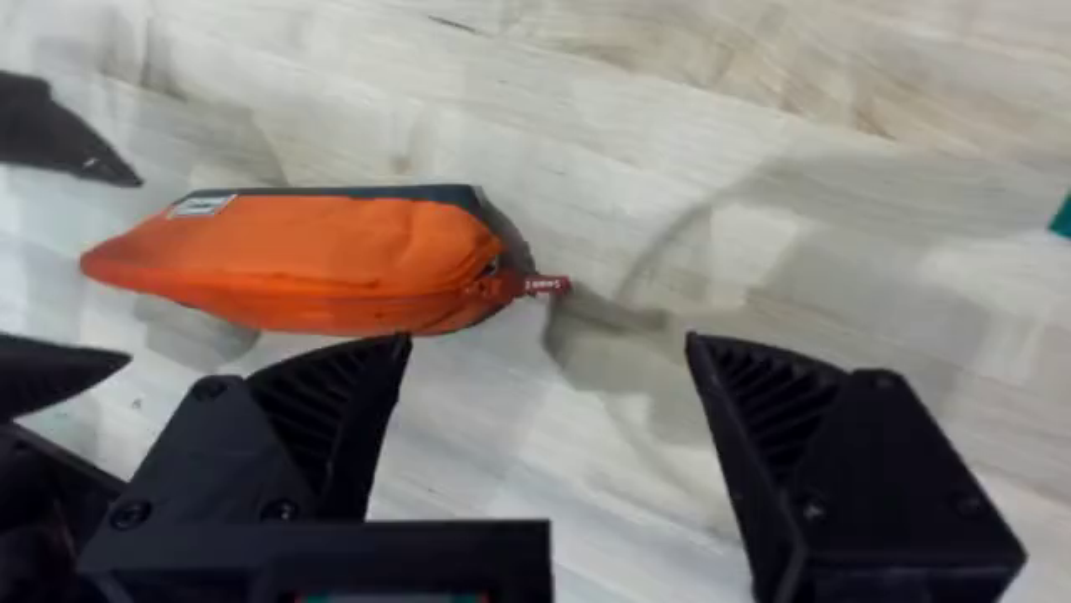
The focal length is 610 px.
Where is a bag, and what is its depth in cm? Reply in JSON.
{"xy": [385, 260], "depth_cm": 29.5}
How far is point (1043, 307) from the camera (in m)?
0.28
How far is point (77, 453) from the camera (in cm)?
47.7
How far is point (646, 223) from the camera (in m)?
0.33
